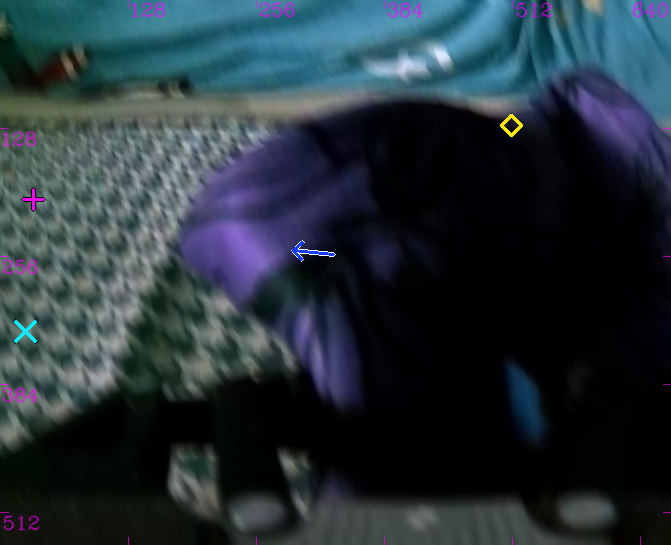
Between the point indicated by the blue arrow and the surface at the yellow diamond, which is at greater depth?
the surface at the yellow diamond
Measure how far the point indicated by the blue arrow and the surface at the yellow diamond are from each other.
10.2 centimetres
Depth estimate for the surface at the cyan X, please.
29.0 centimetres
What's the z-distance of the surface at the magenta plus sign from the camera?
36.8 centimetres
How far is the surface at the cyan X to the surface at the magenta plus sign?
12.4 centimetres
